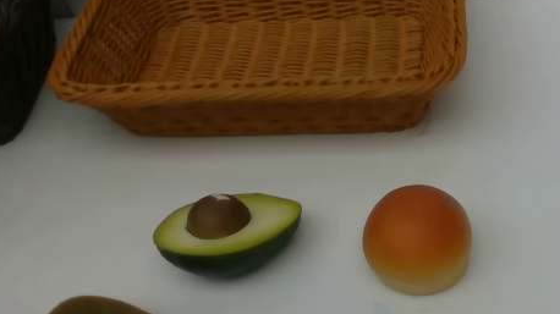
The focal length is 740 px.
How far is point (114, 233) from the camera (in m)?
0.509
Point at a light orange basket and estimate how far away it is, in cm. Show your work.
Pixel: (267, 106)
Edges: (58, 51), (466, 30)
Size in the image = sqrt((466 - 58)^2 + (51 - 30)^2) = 409 px
Physical size ≈ 29.9 cm
Depth = focal length * physical size / size in the image = 740 * 29.9 / 409 = 54.1 cm
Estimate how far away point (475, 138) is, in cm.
55.2
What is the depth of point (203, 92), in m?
0.501
